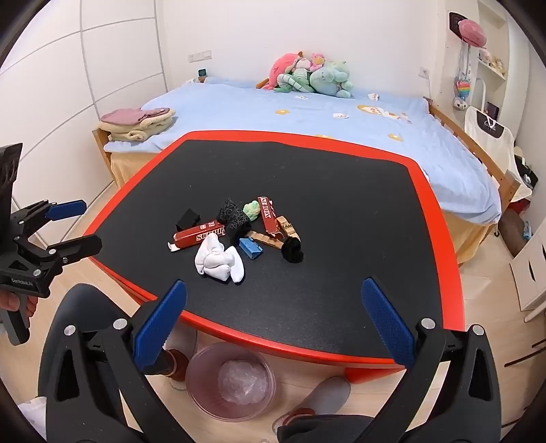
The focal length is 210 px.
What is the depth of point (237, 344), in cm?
22.9
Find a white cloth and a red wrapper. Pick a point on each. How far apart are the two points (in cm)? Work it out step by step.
White cloth: at (215, 262), depth ≈ 25.4 cm
Red wrapper: at (268, 213), depth ≈ 32.4 cm
Offset in the image plane ≈ 9.1 cm
Depth offset = 32.4 - 25.4 = 7.0 cm
Total distance = √(offset in the image plane² + depth offset²) = √(9.1² + 7.0²) = 11.5 cm
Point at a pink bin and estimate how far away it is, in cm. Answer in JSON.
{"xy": [203, 368], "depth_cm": 43.5}
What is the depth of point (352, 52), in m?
1.074
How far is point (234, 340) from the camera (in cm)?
22.1
